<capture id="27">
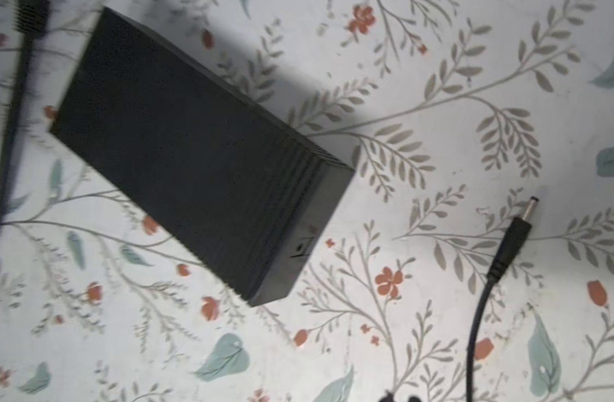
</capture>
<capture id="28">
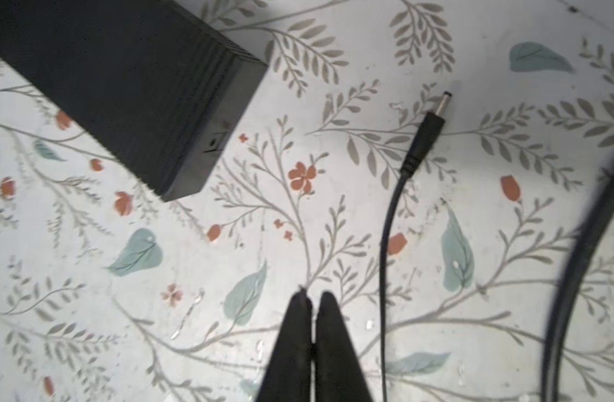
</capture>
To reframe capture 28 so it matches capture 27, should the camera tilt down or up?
Up.
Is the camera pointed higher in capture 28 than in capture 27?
No.
